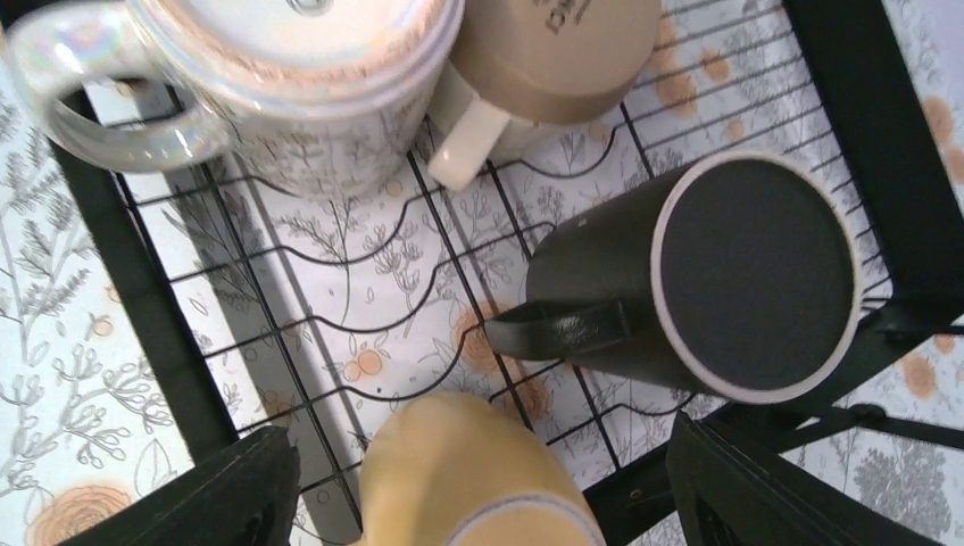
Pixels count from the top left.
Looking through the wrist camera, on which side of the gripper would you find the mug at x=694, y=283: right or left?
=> right
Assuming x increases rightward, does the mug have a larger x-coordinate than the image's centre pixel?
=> yes
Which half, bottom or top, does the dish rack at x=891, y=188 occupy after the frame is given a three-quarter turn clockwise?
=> top
